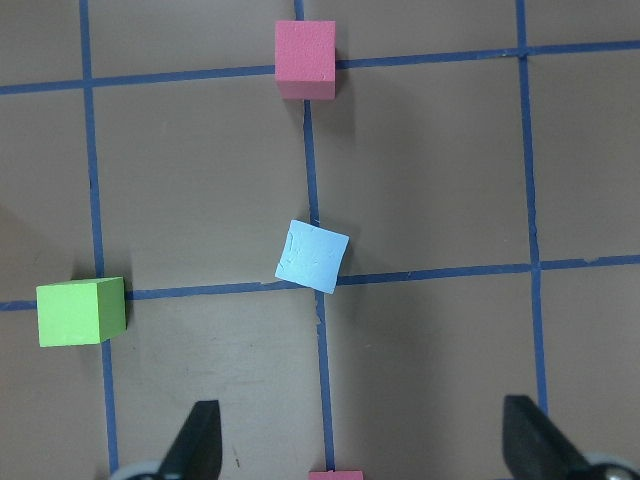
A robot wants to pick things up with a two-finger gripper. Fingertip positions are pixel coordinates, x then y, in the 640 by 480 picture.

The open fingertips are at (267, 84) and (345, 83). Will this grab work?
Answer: Yes

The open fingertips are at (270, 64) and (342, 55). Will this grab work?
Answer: Yes

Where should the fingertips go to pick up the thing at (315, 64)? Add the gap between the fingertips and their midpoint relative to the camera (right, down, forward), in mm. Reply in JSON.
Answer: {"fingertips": [[268, 63], [344, 63]], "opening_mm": 79, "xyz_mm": [-17, -188, 488]}

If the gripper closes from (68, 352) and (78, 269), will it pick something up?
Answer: Yes

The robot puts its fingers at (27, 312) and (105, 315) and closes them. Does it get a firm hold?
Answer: No

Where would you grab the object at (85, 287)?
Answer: [[62, 272], [99, 349]]

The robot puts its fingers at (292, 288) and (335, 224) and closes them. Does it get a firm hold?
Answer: Yes

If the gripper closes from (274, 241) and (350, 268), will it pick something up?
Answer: Yes

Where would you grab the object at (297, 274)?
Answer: [[276, 245], [348, 267]]

